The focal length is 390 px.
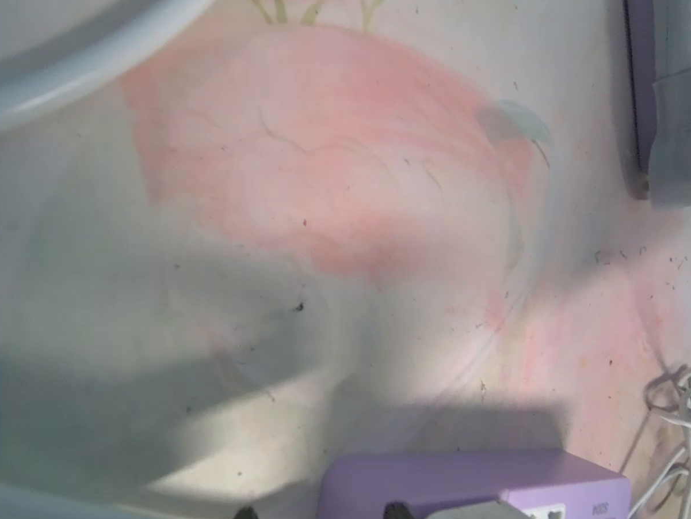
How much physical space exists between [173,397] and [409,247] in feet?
0.30

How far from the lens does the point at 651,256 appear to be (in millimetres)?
255

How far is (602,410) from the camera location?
0.754 ft

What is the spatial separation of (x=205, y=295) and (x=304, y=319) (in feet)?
0.10

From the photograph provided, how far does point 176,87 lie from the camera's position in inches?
3.86

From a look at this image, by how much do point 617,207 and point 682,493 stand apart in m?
0.24

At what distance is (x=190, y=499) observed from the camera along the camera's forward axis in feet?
0.33

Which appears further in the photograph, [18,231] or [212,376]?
[212,376]

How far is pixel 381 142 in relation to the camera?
0.442ft

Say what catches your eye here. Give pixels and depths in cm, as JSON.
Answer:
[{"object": "purple power strip", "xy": [469, 483], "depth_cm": 13.0}]

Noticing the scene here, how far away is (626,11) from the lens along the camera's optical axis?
0.22 metres

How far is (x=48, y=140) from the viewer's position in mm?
83

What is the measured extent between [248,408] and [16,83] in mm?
91

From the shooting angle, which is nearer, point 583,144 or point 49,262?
point 49,262

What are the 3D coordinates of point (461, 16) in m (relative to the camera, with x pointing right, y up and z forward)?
(0.042, 0.084, 0.155)

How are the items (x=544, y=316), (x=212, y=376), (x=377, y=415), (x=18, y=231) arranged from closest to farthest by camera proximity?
(x=18, y=231) → (x=212, y=376) → (x=377, y=415) → (x=544, y=316)

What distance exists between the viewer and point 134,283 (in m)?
0.09

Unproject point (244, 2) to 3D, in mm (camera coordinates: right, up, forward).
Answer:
(-28, 64, 108)
